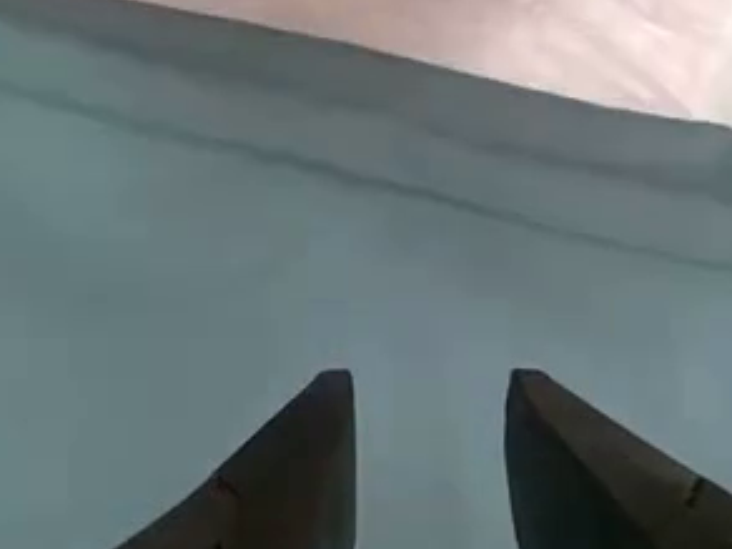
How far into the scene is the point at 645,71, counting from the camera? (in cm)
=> Approx. 19.8 centimeters
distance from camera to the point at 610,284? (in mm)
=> Approx. 187 millimeters
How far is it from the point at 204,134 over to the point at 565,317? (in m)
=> Approx. 0.089 meters
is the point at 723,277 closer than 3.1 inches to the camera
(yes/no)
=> No
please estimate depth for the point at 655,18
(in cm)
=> Approx. 20.0 centimeters
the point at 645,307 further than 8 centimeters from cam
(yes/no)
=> Yes
